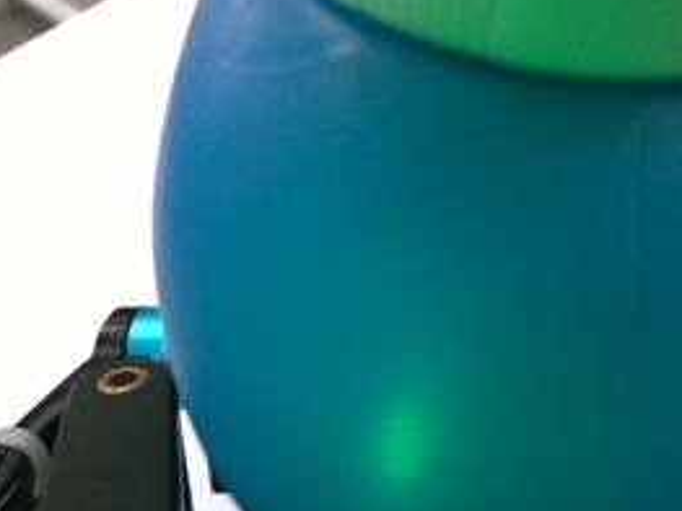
### Find how much deeper the surface at [68, 125] is than the surface at [42, 351] in this image. (Unit: cm) Leave out the unit.
8.1

### dist the surface at [133, 390] to the surface at [136, 408] (cm)? Leave out the unit.
0.4

### Where along the depth axis is the surface at [115, 361], counting from the camera (cm)? Leave out the unit.
8.7

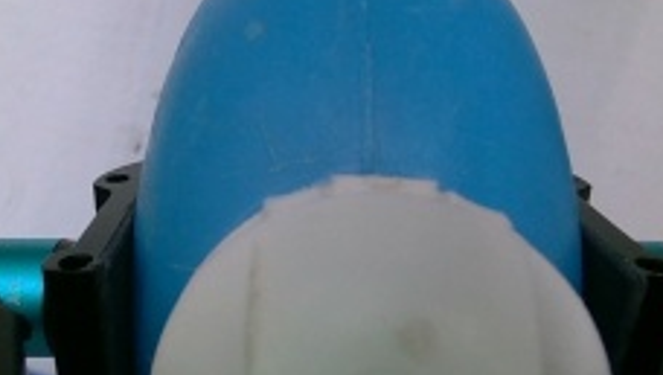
### Find how much deeper the surface at [527, 213] is than the white cap located at [376, 356] in this image. (Unit: cm) Leave out the unit.
2.6

### dist the surface at [373, 170] to the white cap located at [376, 356] (cm)? Leave out the unit.
2.4

### Where along the depth axis is the surface at [437, 158], counting from the camera (cm)? Leave out the unit.
7.6

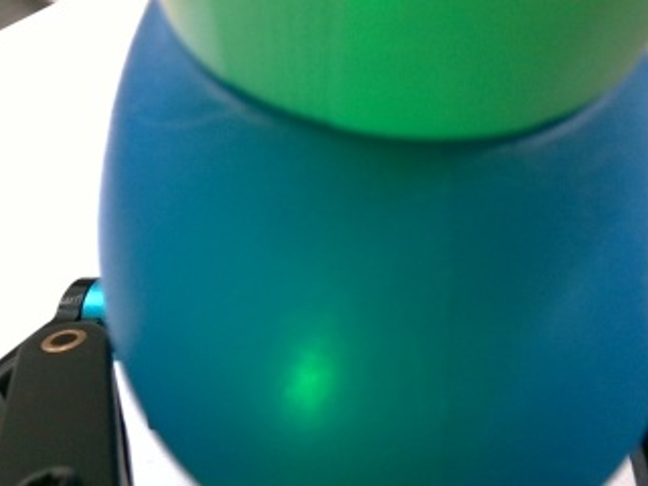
### Find how much deeper the surface at [100, 144] is than the surface at [49, 381] in this image. (Unit: cm) Leave out the unit.
19.0

### dist the surface at [100, 144] to the surface at [49, 381] (cm)? Leave out the unit.
22.4

### Where along the depth axis is the surface at [41, 59], counting from the camera (cm)? Leave out the unit.
29.1

